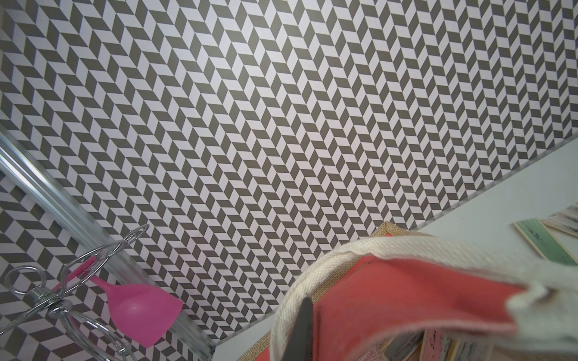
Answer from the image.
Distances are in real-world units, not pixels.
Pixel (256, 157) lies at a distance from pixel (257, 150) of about 0.6 inches.
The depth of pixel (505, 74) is 17.2 inches.
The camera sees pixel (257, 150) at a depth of 16.8 inches.
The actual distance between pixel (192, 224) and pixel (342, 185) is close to 13.8 inches.
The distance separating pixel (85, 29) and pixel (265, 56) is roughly 11.7 inches.
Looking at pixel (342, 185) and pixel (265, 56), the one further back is pixel (342, 185).
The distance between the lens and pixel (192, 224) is 17.8 inches.
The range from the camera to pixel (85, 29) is 13.3 inches.
